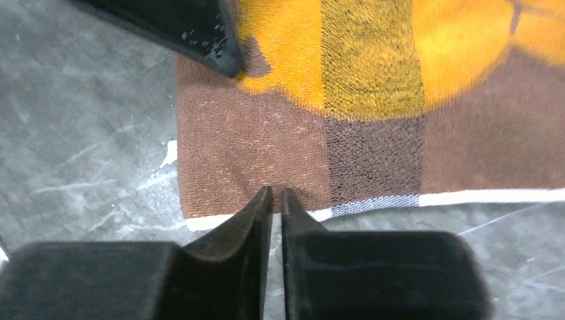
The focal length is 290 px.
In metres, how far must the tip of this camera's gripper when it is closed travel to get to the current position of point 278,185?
0.006

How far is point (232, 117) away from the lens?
0.508 ft

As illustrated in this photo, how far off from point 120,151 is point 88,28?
3.16 inches

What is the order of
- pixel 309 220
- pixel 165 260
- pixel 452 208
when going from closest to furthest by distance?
pixel 165 260
pixel 309 220
pixel 452 208

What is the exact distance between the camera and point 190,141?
15.4 cm

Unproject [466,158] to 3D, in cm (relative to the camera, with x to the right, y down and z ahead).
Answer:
(8.9, 0.0, 14.3)

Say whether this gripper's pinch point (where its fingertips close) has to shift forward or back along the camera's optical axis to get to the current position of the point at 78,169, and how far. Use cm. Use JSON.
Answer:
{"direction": "forward", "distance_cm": 2.1}

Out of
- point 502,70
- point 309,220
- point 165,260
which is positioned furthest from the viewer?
point 502,70

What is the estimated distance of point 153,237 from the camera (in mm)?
165

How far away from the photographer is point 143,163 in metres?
0.169

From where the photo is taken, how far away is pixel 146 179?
168 mm

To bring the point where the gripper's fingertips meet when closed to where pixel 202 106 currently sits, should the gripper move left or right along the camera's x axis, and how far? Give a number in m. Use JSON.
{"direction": "left", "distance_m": 0.041}

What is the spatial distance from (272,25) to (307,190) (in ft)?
0.287

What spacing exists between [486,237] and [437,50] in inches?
4.02

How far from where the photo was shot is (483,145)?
140mm

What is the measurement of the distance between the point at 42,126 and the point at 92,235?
0.074 meters

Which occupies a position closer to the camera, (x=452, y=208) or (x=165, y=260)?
(x=165, y=260)

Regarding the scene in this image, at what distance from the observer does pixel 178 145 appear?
15.5 centimetres

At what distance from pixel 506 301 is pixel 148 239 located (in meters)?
0.198

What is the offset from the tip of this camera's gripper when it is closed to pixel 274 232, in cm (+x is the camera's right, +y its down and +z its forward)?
(-0.1, 2.1, 0.9)

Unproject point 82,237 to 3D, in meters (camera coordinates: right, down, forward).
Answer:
(-0.120, 0.046, 0.167)

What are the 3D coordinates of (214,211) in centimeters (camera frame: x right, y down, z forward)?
(-3.8, 2.7, 14.9)

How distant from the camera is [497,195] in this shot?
0.145m

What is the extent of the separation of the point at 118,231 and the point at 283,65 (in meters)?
0.133

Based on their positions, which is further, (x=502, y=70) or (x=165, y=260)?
(x=502, y=70)

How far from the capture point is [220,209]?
14.9cm

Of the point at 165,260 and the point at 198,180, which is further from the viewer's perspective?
the point at 198,180
